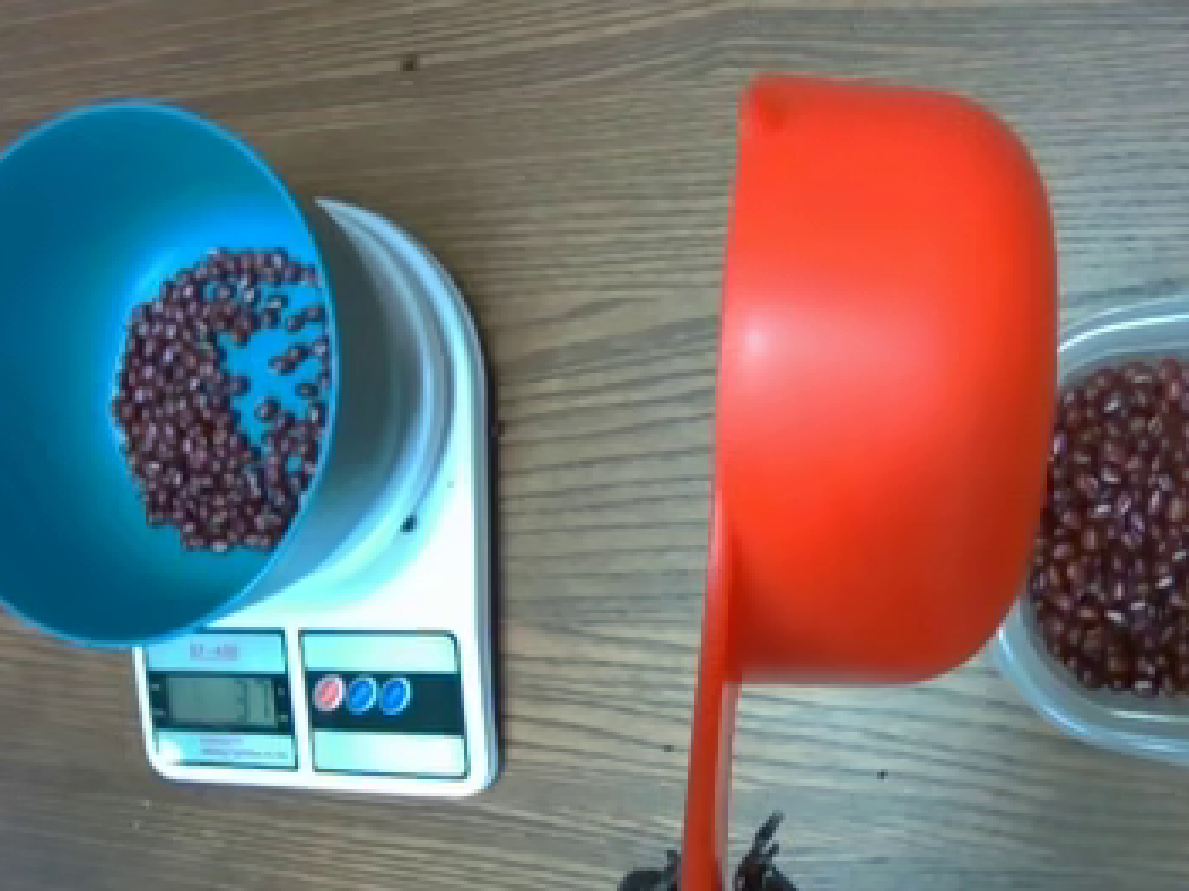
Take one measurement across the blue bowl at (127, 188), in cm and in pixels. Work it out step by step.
Actual span: about 16.7 cm
Edge pixels: (100, 105), (170, 636)
Span in the image = sqrt((170 - 100)^2 + (636 - 105)^2) = 536 px
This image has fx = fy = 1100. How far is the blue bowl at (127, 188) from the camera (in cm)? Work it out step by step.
Distance = focal length * actual span / span in the image = 1100 * 16.7 / 536 = 34.3 cm
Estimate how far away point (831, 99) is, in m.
0.094
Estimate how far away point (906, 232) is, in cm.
8.8
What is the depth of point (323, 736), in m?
0.415
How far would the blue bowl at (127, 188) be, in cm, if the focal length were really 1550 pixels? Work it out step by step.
Distance = focal length * actual span / span in the image = 1550 * 16.7 / 536 = 48.3 cm
